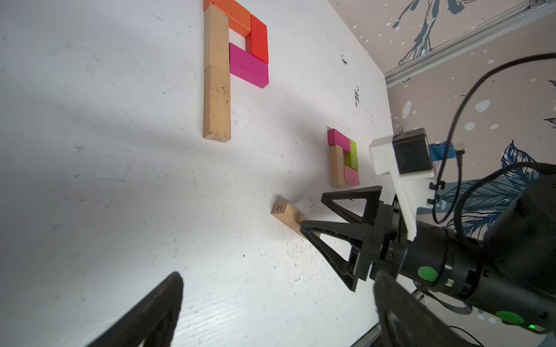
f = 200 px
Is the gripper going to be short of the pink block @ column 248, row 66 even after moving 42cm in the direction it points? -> No.
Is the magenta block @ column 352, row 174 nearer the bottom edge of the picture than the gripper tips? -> No.
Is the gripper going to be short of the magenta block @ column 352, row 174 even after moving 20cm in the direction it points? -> Yes.
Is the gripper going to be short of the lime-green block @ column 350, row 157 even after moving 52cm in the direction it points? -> No.
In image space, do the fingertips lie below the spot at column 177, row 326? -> No.
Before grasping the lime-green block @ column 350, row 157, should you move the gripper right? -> Yes.
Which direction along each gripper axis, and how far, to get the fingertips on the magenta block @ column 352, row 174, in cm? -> right by 15.3 / down by 9.7 / forward by 28.5
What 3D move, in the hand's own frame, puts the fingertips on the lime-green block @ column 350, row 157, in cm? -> right by 15.4 / down by 7.3 / forward by 31.1
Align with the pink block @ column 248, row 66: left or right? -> left
